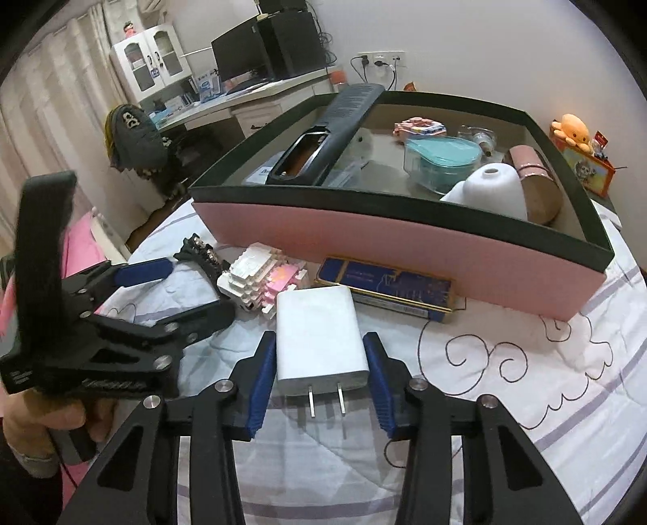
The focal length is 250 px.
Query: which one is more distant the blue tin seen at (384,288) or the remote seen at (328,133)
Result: the remote
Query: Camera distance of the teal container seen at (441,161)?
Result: about 152 mm
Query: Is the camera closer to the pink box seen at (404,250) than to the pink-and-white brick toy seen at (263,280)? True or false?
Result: true
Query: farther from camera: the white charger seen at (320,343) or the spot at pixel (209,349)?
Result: the spot at pixel (209,349)
